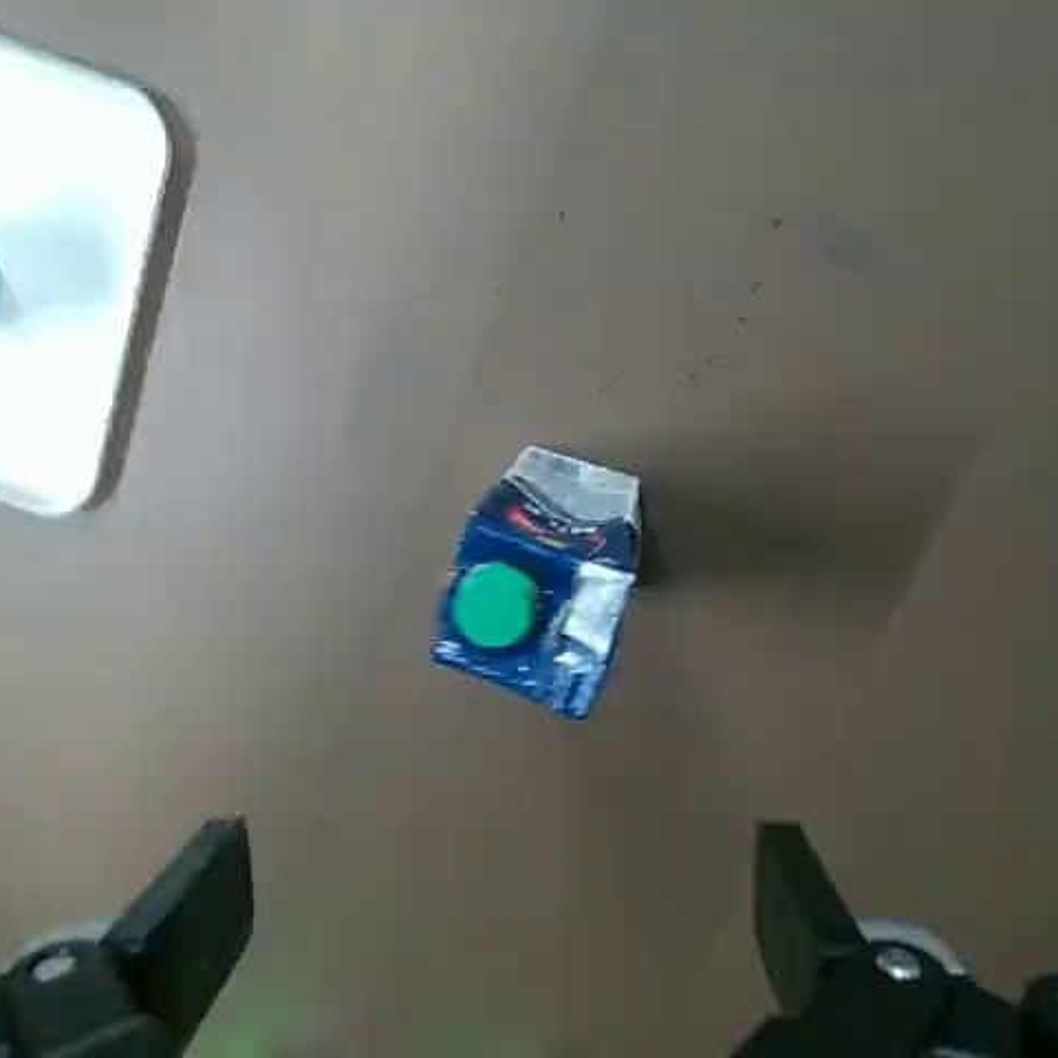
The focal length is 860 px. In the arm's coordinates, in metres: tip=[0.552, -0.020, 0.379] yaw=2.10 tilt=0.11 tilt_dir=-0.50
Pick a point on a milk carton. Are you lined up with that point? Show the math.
Milk carton: at (534, 585)
Where the gripper would land: (579, 590)
Offset right in the picture ≈ -0.018 m
Offset up in the picture ≈ 0.001 m
Picture right, in the arm's axes = (cos(yaw), sin(yaw)) = (cos(2.10), sin(2.10)) = (-0.505, 0.863)
Picture up, in the arm's axes = (-sin(yaw), cos(yaw)) = (-0.863, -0.505)
Move = offset right × picture right + offset up × picture up = -0.018 × (-0.505, 0.863) + 0.001 × (-0.863, -0.505) = (0.008, -0.016) m
New position = tip + move = (0.552, -0.020) + (0.008, -0.016) = (0.560, -0.036) m
Distance to move = √(0.008² + (-0.016)²) = 0.018 m
Lined up (within 0.02 m)? 0.018 < 0.02, so yes
